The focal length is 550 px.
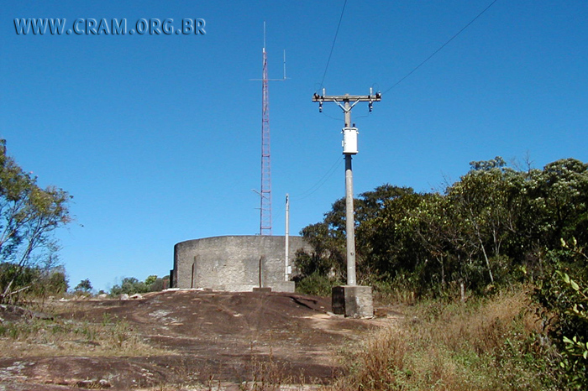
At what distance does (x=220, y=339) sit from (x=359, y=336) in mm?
3215

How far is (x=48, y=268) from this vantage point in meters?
16.4

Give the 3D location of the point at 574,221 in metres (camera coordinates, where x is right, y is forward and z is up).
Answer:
(8.21, 16.14, -0.78)

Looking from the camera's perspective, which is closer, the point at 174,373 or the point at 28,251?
the point at 174,373

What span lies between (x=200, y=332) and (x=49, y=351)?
5.18 m

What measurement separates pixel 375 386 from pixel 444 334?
3077 millimetres

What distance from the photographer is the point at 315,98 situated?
18.7 m

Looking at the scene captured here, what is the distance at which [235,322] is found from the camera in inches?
607

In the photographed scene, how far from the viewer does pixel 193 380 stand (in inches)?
289

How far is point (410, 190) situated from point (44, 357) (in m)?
33.0

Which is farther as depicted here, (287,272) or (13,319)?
(287,272)

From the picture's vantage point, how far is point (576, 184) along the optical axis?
18344 millimetres

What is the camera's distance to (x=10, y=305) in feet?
44.0

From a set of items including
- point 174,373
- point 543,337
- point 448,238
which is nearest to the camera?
point 543,337

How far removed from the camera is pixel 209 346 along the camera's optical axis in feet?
37.2

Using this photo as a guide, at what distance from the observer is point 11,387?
238 inches

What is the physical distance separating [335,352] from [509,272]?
9316 mm

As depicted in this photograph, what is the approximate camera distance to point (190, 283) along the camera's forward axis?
35219mm

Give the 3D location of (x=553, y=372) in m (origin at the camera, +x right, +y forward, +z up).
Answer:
(2.62, 5.54, -1.78)

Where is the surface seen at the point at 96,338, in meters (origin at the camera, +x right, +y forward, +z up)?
(-3.95, 11.00, -2.86)

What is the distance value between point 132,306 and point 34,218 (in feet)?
16.2

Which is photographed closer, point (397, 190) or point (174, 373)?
point (174, 373)

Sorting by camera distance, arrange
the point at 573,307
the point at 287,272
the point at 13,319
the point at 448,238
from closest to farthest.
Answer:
1. the point at 573,307
2. the point at 13,319
3. the point at 448,238
4. the point at 287,272
